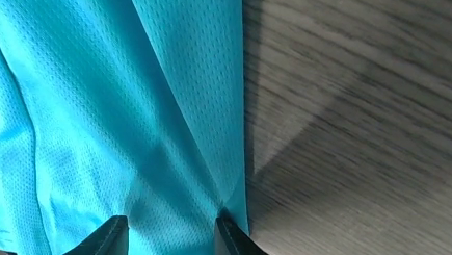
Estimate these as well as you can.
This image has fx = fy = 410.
Question: how far in front of the tool tip is the turquoise cloth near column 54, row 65, along the approach
No need to be exact. Spell it out.
Answer: two centimetres

Question: If the gripper were to line up with the turquoise cloth, would it shift left or right?
Answer: left

